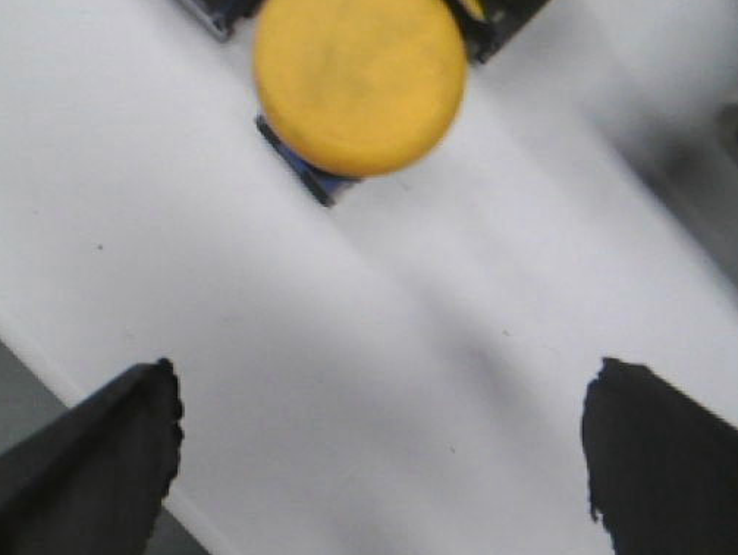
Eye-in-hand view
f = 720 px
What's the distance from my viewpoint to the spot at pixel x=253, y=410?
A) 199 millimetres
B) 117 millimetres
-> A
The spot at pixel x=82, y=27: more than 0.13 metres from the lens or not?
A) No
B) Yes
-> B
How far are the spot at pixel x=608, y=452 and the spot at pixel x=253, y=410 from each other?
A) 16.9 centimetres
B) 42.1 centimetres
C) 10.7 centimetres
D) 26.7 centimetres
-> C
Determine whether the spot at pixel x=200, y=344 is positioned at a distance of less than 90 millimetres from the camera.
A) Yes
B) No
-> B
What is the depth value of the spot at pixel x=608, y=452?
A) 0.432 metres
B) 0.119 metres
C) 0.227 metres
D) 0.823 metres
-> B
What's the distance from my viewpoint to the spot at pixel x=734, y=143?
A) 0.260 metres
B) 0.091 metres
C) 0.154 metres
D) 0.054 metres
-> C
